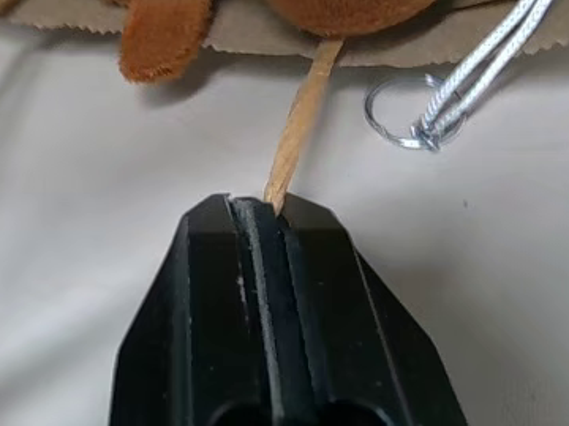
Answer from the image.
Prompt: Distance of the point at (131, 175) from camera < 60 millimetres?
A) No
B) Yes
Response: A

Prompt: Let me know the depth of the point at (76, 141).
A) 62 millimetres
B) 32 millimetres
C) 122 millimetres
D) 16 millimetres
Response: C

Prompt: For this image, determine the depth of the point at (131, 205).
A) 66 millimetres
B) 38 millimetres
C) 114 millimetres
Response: C

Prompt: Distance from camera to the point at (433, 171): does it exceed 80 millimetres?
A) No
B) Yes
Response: B

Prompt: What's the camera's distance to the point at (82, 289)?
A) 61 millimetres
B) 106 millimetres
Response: B

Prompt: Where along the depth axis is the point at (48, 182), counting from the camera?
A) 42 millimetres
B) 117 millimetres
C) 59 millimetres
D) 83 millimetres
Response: B

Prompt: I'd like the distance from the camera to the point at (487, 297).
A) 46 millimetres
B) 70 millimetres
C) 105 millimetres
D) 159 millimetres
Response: C

